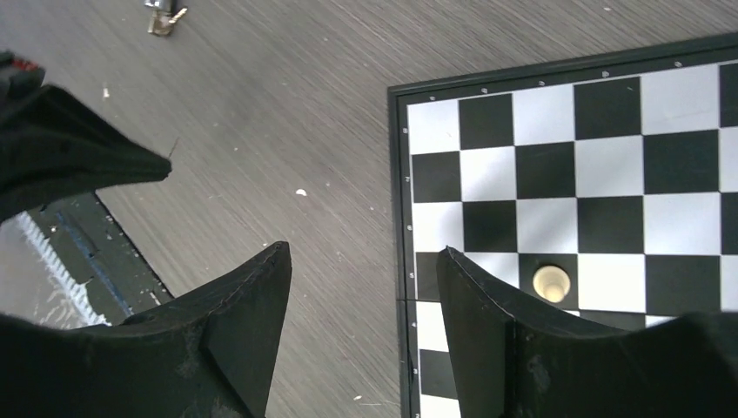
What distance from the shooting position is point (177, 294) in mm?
397

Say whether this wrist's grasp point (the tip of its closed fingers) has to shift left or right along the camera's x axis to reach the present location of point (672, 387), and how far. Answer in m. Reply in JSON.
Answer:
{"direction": "right", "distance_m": 0.035}

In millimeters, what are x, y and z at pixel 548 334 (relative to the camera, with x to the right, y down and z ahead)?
(29, 20, 62)

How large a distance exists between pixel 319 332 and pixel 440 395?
117mm

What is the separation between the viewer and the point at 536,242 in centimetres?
24.5

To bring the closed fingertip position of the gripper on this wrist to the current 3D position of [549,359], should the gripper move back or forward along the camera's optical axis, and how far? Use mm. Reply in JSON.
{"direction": "back", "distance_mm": 92}

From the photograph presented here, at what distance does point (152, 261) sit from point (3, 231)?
28.3 centimetres

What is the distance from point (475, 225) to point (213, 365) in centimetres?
21.2

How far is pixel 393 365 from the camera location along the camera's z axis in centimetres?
31.0

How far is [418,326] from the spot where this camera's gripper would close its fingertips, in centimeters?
15.2

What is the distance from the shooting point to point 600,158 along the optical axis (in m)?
0.229

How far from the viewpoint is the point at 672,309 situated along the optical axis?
219 mm

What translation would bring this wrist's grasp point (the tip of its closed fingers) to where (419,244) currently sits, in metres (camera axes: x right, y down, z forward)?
(0.038, 0.008, 0.126)

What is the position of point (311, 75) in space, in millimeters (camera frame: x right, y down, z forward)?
(-52, -117, 324)

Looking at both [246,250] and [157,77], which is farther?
[157,77]

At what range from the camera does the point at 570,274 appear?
0.238 metres

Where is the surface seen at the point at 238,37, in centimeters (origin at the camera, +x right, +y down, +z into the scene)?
(-12.4, -16.2, 35.0)

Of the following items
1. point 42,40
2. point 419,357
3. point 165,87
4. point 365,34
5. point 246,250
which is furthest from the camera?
point 42,40

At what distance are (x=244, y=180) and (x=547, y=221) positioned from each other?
0.263 metres

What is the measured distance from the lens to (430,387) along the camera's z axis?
0.278 meters

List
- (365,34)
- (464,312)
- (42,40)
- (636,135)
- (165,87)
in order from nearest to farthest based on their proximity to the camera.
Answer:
(464,312) → (636,135) → (365,34) → (165,87) → (42,40)

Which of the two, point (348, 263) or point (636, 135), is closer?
point (636, 135)

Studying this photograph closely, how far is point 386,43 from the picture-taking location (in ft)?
0.977

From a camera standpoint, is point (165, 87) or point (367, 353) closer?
point (367, 353)

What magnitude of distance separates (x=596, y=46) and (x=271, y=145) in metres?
0.264

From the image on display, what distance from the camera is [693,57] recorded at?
0.211m
